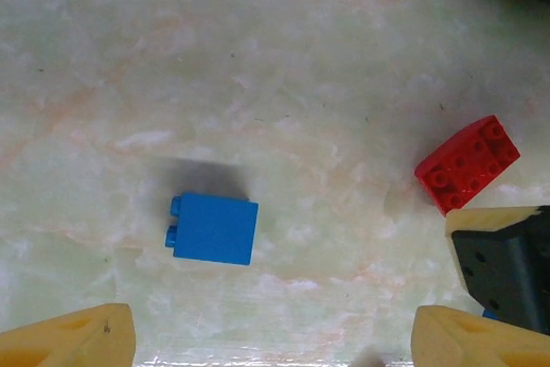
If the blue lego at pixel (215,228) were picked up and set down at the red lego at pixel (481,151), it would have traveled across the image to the right.
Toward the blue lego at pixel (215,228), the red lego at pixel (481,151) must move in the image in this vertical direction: down.
